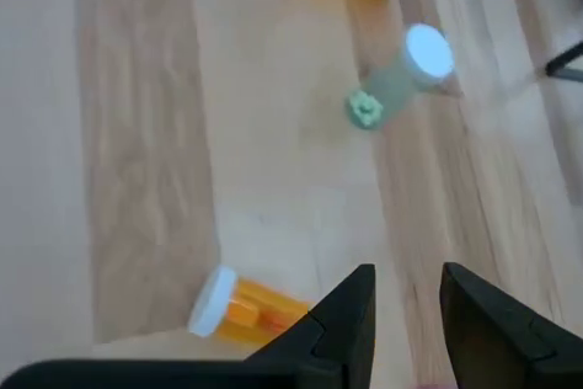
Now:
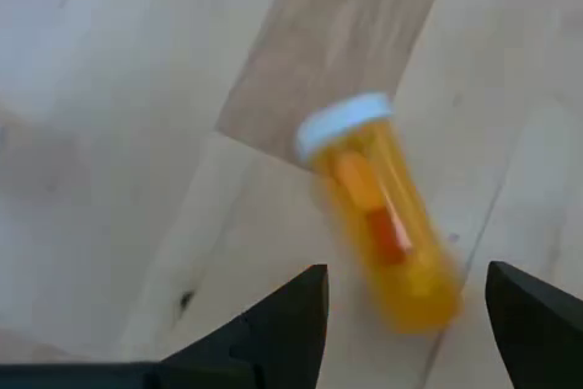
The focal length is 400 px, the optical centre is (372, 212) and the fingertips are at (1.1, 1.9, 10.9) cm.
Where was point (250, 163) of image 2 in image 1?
[141, 347]
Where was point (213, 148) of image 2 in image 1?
[103, 357]
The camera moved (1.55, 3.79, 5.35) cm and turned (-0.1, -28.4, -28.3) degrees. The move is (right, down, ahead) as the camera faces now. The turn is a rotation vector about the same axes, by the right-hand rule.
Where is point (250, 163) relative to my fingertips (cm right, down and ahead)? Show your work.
Match in image 1: (141, 347)
Lens distortion: small
With the camera's turn undone = (141, 347) rotated by (0.1, 28.4, 28.3) degrees = (325, 263)
Parallax in y = 263 − 163 = 100 px
Pixels from centre = 263 − 212 = 51 px
Depth = (focal length × move down − pixels from centre × move ahead) ÷ parallax = (400 × 3.79 − 51 × 5.35) ÷ 100 = (1516 − 272.85) ÷ 100 = 1243.15 ÷ 100 = 12.4 cm
Right of the camera = (x − centre x) × depth ÷ focal length = (250 − 372) × 12.4 ÷ 400 = -3.8 cm
Down from the camera = (y − centre y) × depth ÷ focal length = (163 − 212) × 12.4 ÷ 400 = -1.5 cm
Offset = (right, down, depth) − fingertips = (-3.8, -1.5, 12.4) − (1.1, 1.9, 10.9) = (-4.9, -3.4, 1.5) cm
Between the fingers? no
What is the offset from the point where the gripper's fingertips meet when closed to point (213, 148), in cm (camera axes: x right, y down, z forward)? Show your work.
Match in image 1: (103, 357)
Lens distortion: small
With the camera's turn undone = (103, 357) rotated by (0.1, 28.4, 28.3) degrees = (300, 254)
Parallax in y = 254 − 148 = 106 px
Pixels from centre = 254 − 212 = 42 px
Depth = (focal length × move down − pixels from centre × move ahead) ÷ parallax = (400 × 3.79 − 42 × 5.35) ÷ 106 = (1516 − 224.7) ÷ 106 = 1291.3 ÷ 106 = 12.2 cm
Right of the camera = (x − centre x) × depth ÷ focal length = (213 − 372) × 12.2 ÷ 400 = -4.8 cm
Down from the camera = (y − centre y) × depth ÷ focal length = (148 − 212) × 12.2 ÷ 400 = -2.0 cm
Offset = (right, down, depth) − fingertips = (-4.8, -2.0, 12.2) − (1.1, 1.9, 10.9) = (-5.9, -3.9, 1.3) cm
Between the fingers? no
